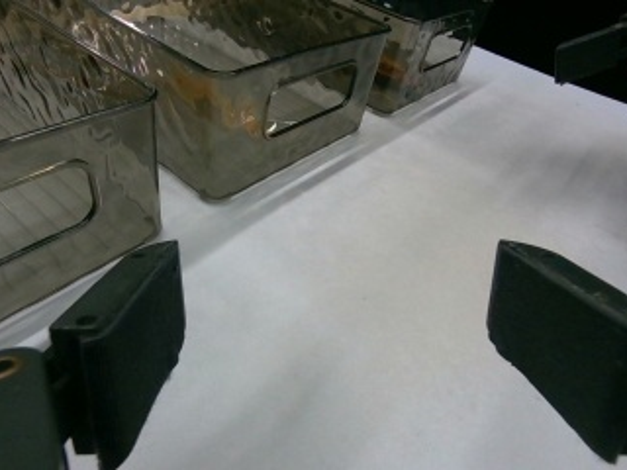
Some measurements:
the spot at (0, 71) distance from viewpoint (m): 0.256
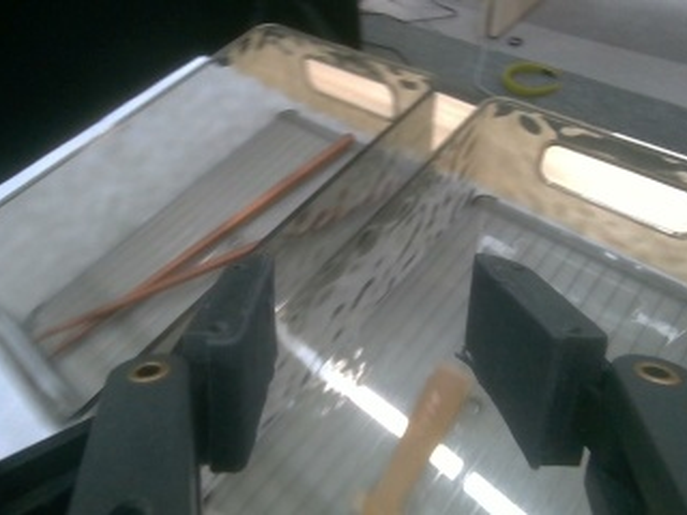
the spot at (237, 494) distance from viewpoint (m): 0.222
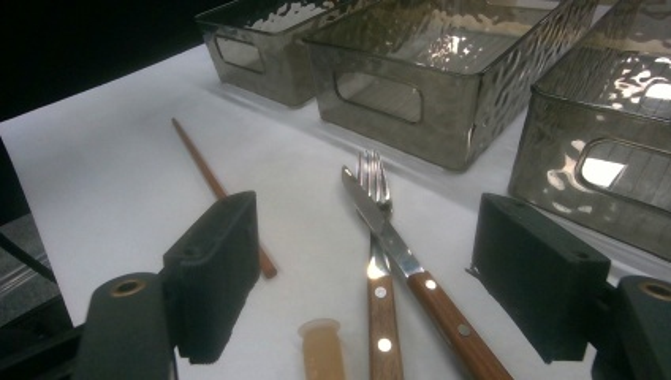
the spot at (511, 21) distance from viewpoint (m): 0.401
